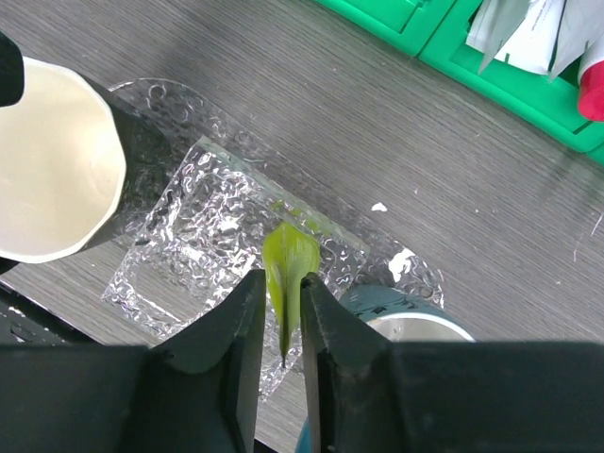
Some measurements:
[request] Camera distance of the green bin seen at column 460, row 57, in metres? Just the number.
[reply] 0.24
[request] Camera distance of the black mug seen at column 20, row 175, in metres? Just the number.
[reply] 0.19
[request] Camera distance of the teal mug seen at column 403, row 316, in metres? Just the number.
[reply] 0.18
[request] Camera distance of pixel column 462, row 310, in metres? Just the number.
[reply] 0.29
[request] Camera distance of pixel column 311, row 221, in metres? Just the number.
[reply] 0.20
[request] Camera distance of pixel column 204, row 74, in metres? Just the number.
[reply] 0.27
